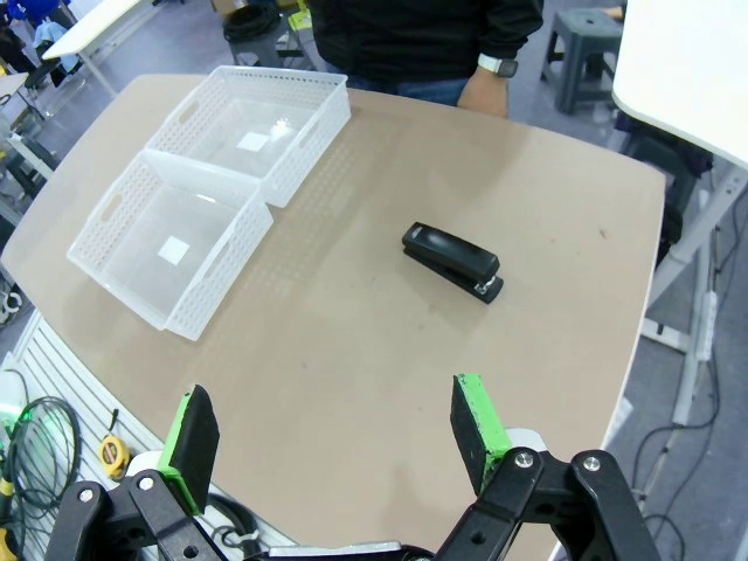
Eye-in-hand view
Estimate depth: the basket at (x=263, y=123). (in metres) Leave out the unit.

0.654

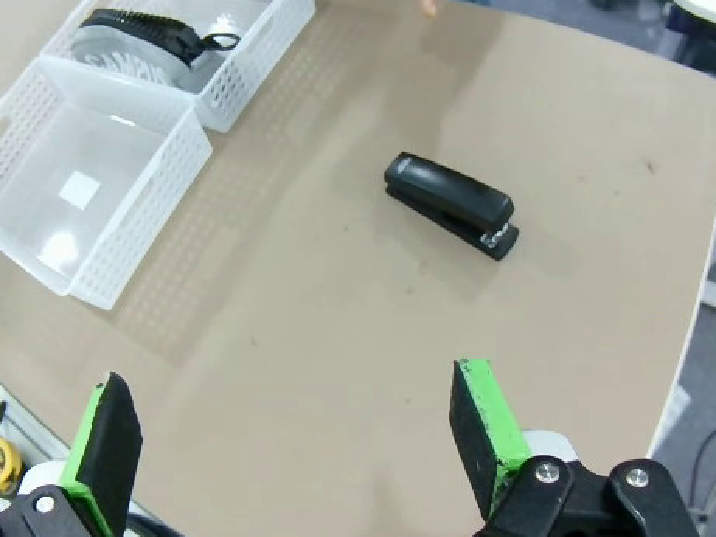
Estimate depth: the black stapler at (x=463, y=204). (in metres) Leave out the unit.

0.419

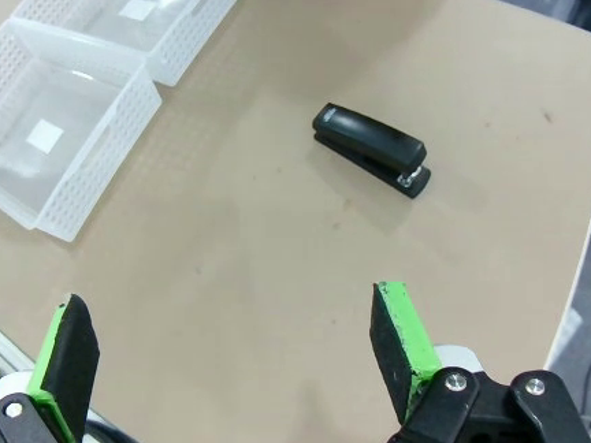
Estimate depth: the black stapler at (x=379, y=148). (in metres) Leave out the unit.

0.422

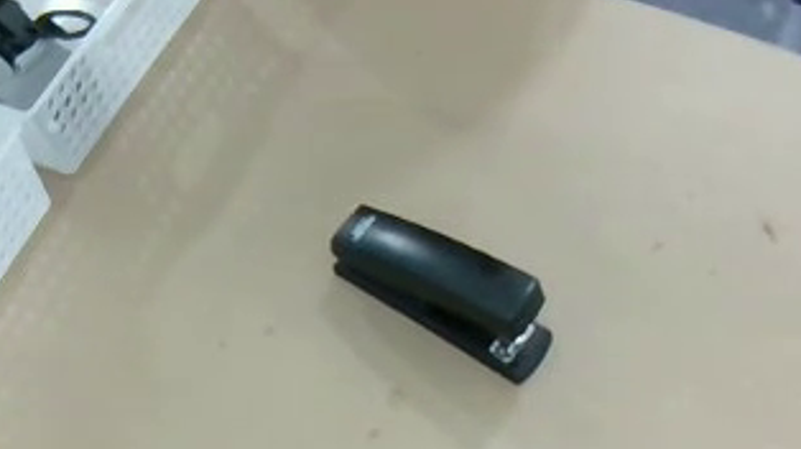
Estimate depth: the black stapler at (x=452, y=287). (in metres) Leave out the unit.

0.424

